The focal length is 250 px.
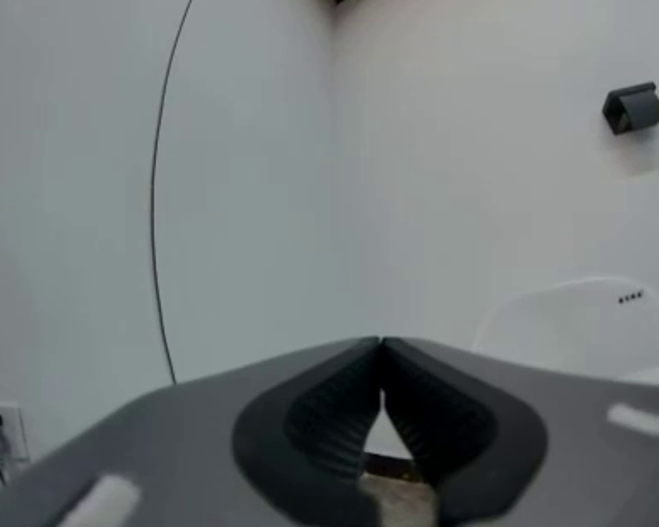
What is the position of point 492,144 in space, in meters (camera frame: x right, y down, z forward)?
(0.556, -0.395, 0.701)

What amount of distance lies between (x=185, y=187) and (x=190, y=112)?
0.195m

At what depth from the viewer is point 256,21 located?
27.48 inches

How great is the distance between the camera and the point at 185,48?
0.500 metres

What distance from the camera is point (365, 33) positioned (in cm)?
104.2

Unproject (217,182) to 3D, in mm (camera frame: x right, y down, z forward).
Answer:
(-285, -193, 605)

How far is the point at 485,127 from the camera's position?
2.332 ft

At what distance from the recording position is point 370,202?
96.9cm

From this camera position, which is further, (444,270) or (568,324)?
(444,270)

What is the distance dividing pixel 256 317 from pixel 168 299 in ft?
0.747

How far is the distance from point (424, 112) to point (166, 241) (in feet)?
3.160

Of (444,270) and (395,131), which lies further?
(395,131)

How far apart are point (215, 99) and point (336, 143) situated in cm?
61.1

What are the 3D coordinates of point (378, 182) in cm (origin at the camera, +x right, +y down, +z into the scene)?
(19.0, -31.7, 95.1)

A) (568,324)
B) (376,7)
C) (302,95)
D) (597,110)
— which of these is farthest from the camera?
(376,7)

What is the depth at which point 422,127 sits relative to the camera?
84.9cm

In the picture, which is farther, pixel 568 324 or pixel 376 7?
pixel 376 7

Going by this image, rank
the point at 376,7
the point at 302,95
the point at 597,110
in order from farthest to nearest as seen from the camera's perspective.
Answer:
1. the point at 376,7
2. the point at 302,95
3. the point at 597,110

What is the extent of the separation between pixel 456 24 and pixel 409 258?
110.0 cm

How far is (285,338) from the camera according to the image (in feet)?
2.417

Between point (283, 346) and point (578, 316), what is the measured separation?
702mm

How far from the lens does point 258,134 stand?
718mm

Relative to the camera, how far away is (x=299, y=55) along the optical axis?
90.6cm
